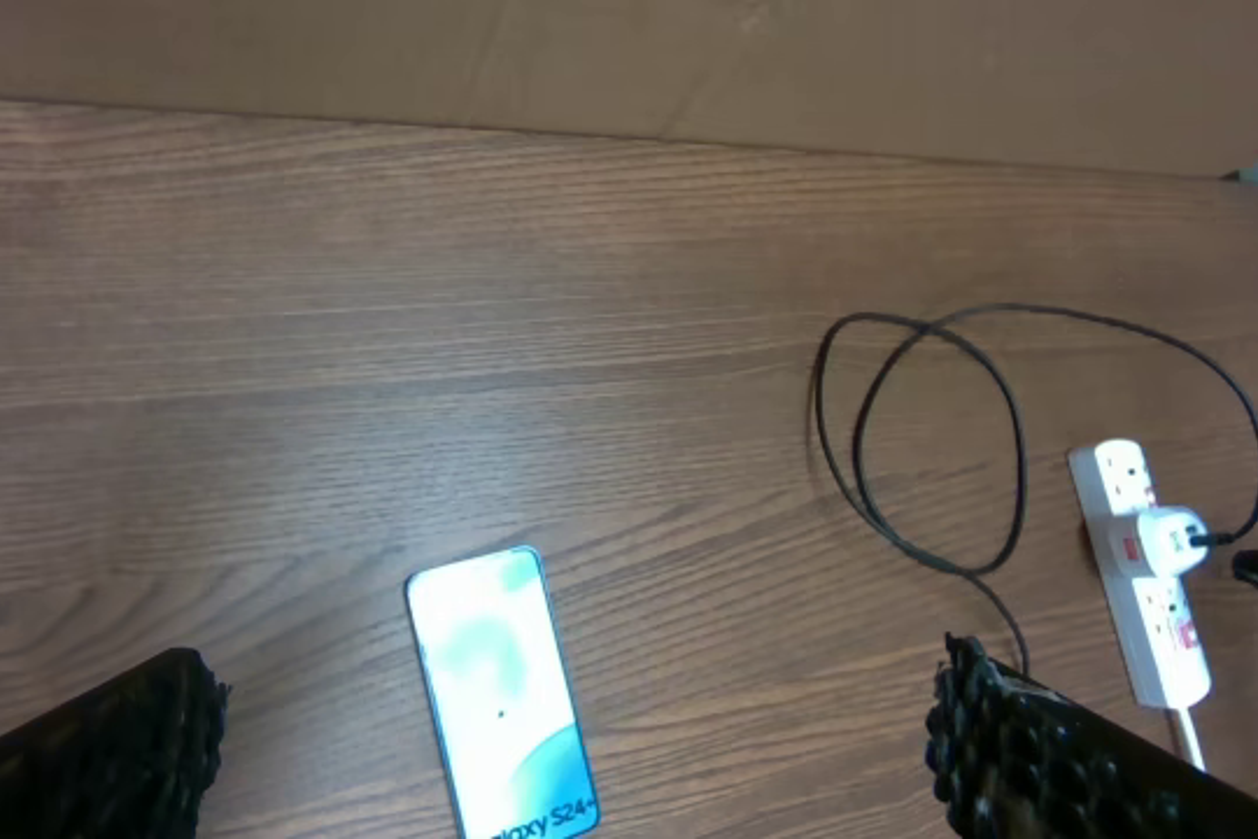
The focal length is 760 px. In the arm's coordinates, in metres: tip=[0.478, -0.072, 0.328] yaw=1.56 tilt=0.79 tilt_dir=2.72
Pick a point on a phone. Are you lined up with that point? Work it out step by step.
Phone: pixel (523, 791)
Where the gripper would land if lowered vertically: (342, 629)
Gap right in the picture: about 0.098 m
Gap up in the picture: about -0.084 m
Picture right, in the arm's axes = (cos(yaw), sin(yaw)) = (cos(1.56), sin(1.56)) = (0.011, 1.000)
Picture up, in the arm's axes = (-sin(yaw), cos(yaw)) = (-1.000, 0.011)
Move = gap right * picture right + gap up * picture up = 0.098 * (0.011, 1.000) + (-0.084) * (-1.000, 0.011) = (0.085, 0.097) m
Goal = tip + move = (0.478, -0.072) + (0.085, 0.097) = (0.563, 0.025) m
Length of the move = sqrt(0.085^2 + 0.097^2) = 0.129 m
Lined up (within 0.02 m)? 0.129 >= 0.02, so no
